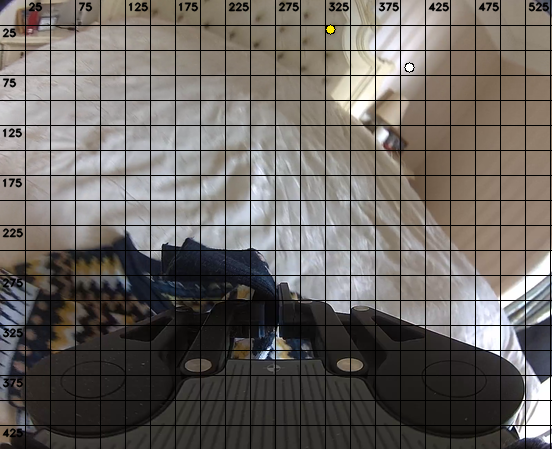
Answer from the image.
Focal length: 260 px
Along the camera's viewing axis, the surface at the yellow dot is 36.6 inches out.
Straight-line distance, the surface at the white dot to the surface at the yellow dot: 21.3 inches.
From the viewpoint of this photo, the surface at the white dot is 43.6 inches away.
